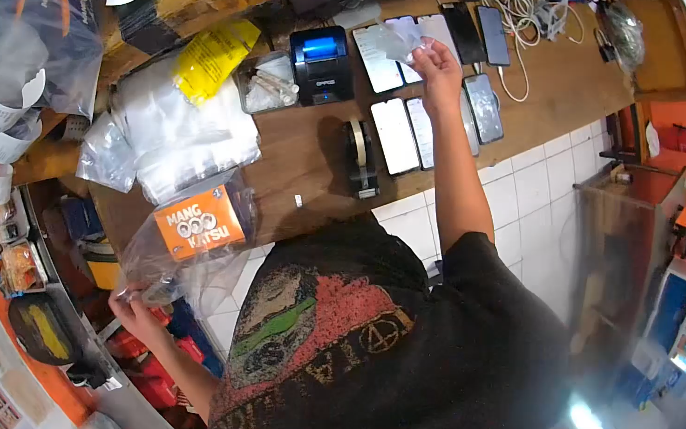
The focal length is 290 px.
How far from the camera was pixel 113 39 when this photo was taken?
6.87 inches

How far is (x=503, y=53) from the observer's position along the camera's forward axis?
563mm

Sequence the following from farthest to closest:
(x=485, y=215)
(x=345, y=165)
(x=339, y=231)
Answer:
(x=345, y=165)
(x=339, y=231)
(x=485, y=215)

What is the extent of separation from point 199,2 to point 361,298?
0.328 metres

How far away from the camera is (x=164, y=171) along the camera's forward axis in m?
0.577

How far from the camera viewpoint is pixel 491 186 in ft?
5.052

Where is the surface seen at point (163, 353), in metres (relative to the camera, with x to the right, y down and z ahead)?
(-0.282, 0.235, 0.360)

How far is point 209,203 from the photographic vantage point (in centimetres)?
50.1

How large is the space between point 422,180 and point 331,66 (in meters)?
0.319

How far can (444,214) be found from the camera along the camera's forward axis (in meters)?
0.433

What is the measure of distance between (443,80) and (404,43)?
8.9 cm

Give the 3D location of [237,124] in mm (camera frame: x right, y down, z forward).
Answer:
(-230, -195, 575)

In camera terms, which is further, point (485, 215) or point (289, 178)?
point (289, 178)

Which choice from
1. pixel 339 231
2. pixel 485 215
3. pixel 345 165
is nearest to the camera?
pixel 485 215

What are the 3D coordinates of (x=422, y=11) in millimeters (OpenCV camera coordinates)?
(197, -466, 530)

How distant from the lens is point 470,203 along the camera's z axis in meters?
0.407

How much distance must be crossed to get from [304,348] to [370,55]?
57.2 cm

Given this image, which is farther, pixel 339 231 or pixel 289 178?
pixel 289 178

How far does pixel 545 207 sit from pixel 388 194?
157.8 centimetres

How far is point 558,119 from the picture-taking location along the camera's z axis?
0.601 metres

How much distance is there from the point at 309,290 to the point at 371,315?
0.107 metres

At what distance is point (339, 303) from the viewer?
27.3cm
